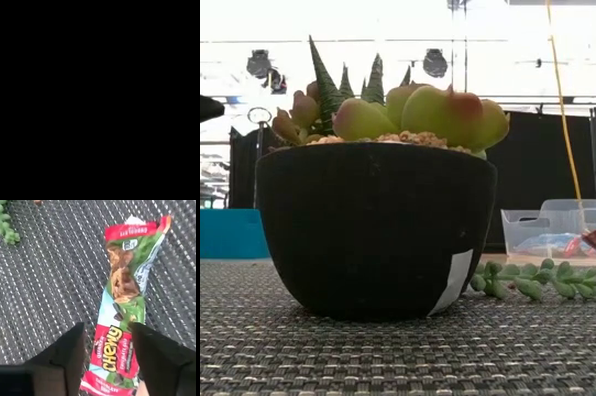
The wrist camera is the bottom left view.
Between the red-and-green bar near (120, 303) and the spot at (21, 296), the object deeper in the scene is the spot at (21, 296).
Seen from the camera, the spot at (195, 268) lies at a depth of 135 millimetres.
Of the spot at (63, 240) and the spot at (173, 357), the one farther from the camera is the spot at (63, 240).
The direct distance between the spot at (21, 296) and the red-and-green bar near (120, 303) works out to 92 millimetres.
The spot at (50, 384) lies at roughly 44 millimetres from the camera.
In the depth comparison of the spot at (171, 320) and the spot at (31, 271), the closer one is the spot at (171, 320).
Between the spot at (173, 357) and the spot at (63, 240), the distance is 130 millimetres.
